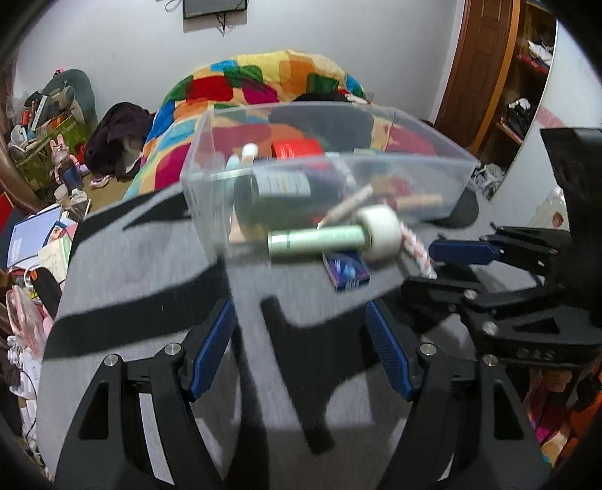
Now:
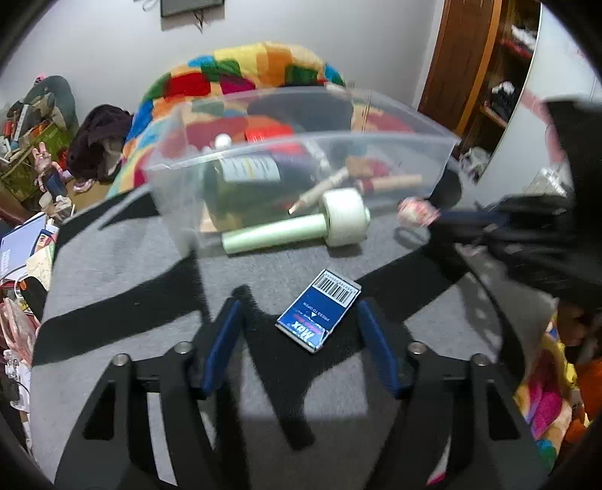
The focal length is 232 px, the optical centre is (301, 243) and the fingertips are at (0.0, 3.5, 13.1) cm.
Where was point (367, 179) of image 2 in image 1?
[391, 197]
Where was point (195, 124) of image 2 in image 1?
[220, 131]
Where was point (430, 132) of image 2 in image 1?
[452, 154]
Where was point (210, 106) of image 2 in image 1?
[233, 112]
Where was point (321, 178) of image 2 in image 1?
[347, 194]
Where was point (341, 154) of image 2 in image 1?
[365, 170]
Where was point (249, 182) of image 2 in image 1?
[281, 196]
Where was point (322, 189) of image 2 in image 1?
[349, 205]
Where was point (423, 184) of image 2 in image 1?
[443, 204]
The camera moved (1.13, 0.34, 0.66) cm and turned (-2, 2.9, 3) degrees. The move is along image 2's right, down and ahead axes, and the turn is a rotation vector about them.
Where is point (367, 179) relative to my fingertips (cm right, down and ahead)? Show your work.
Match in image 1: (391, 197)
Lens distortion: too large to triangulate
Estimated depth ≈ 17.1 cm
Right of the camera ≈ 5.2 cm
Down from the camera ≈ -5.0 cm
From the fingertips = (right, down, depth) - fingertips = (5.2, -5.0, 17.1) - (0.0, 3.5, 13.1) = (5.2, -8.5, 4.0) cm
Is that point where the fingertips would close? no
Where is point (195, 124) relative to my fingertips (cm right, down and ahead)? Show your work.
Match in image 1: (220, 131)
Lens distortion: too large to triangulate
Estimated depth ≈ 22.1 cm
Right of the camera ≈ -12.3 cm
Down from the camera ≈ -13.7 cm
From the fingertips = (right, down, depth) - fingertips = (-12.3, -13.7, 22.1) - (0.0, 3.5, 13.1) = (-12.3, -17.2, 9.0) cm
Is that point where the fingertips would close? no
